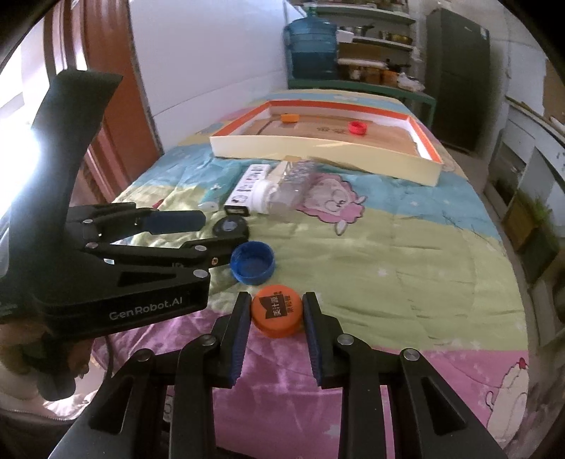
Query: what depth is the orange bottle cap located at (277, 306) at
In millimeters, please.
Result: Around 116 mm.
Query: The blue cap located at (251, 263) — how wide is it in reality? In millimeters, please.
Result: Around 30 mm.
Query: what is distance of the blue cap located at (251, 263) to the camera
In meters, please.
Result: Around 0.153 m.
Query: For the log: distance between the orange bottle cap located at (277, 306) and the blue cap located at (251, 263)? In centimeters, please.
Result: Around 4.5 cm.
